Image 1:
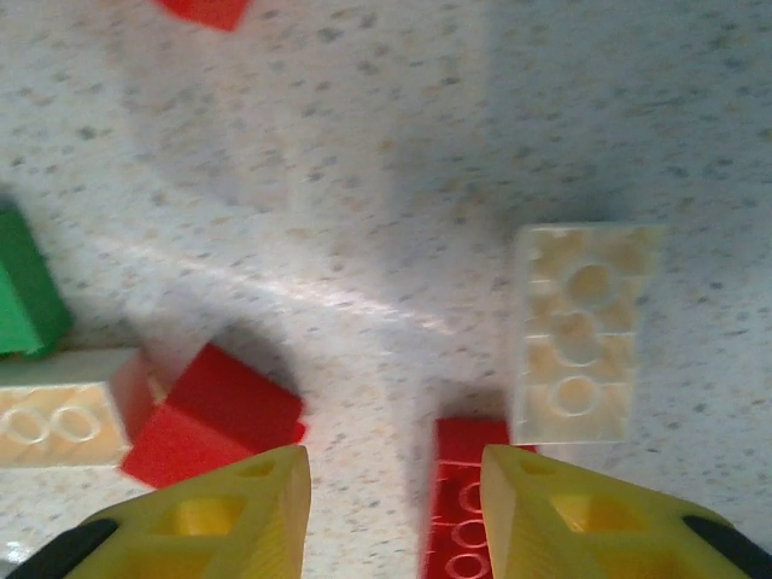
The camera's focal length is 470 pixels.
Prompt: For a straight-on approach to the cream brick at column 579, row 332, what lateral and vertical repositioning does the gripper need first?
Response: The move is 4.8 centimeters to the right and 0.9 centimeters up.

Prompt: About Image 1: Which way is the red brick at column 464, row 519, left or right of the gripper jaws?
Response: Hmm, right.

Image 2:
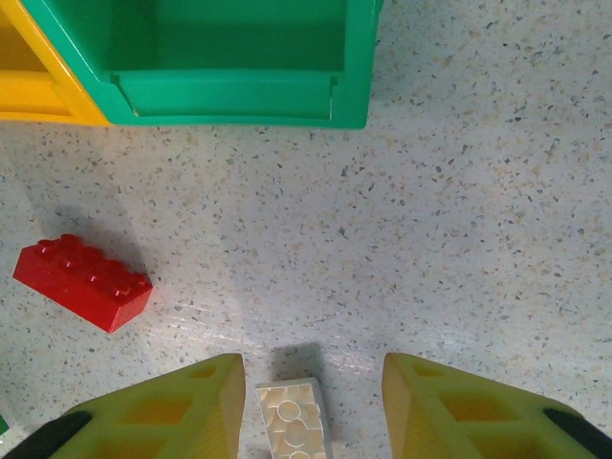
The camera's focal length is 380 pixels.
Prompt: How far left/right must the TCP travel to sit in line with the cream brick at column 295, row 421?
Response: That's 0.9 centimeters to the left.

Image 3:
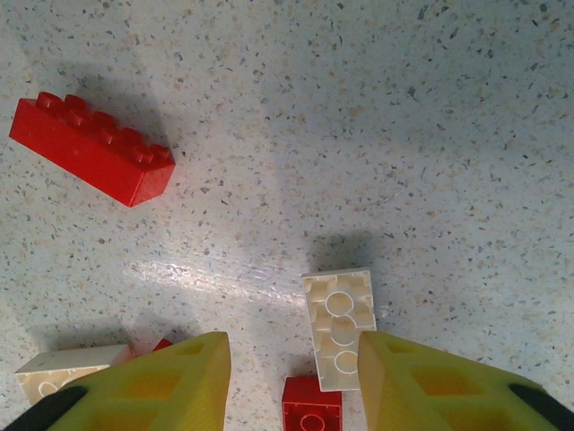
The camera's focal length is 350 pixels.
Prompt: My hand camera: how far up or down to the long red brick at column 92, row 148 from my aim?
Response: A correction of 3.3 centimeters up.

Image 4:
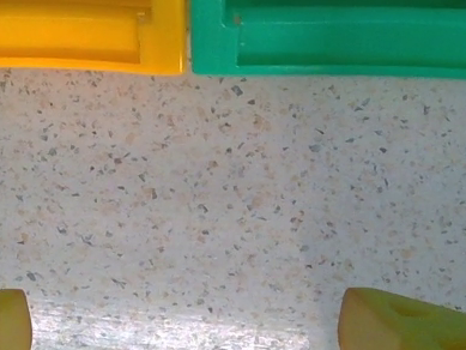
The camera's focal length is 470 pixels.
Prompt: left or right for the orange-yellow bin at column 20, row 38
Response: Left, that's it.

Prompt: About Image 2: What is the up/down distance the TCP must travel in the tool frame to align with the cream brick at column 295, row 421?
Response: Jog 11.3 centimeters down.

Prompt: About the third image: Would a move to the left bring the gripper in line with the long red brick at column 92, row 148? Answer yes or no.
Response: yes

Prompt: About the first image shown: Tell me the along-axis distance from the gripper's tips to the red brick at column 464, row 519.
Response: 3.5 centimeters in the pointing direction.

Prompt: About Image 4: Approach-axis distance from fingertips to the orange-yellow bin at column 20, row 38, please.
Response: I'd say 9.0 centimeters.

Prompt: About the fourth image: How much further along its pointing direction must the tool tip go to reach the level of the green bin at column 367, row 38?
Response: About 7.8 centimeters.

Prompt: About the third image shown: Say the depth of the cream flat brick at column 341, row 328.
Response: The camera is 16.9 centimeters from the cream flat brick at column 341, row 328.

